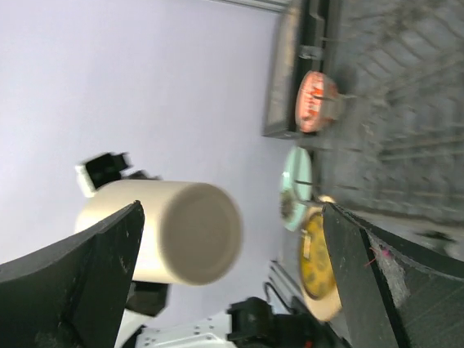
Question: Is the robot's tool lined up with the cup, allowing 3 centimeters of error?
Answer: No.

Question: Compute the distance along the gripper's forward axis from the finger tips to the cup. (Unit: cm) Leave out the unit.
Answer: 0.9

